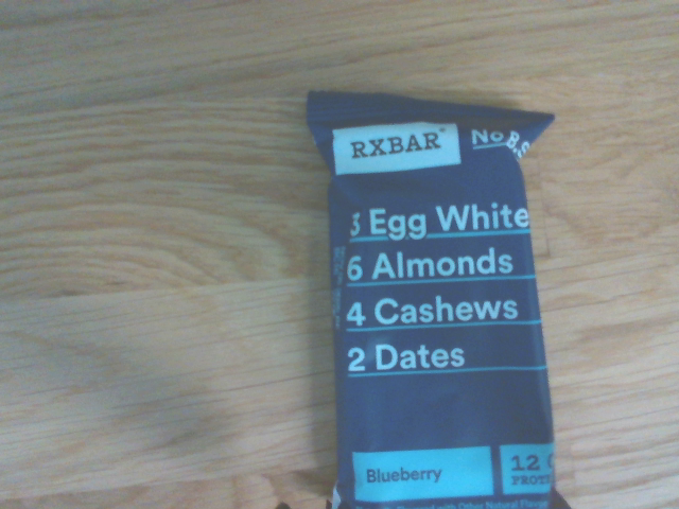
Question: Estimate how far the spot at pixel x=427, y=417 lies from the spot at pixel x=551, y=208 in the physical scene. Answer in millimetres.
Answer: Approximately 69 millimetres

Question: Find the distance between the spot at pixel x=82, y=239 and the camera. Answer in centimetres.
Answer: Approximately 17.9 centimetres

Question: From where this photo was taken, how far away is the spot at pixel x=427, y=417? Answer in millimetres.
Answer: Approximately 168 millimetres

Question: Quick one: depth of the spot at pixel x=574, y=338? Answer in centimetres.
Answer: Approximately 18.4 centimetres

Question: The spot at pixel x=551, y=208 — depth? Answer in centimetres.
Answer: Approximately 18.5 centimetres

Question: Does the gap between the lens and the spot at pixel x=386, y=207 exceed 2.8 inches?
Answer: Yes

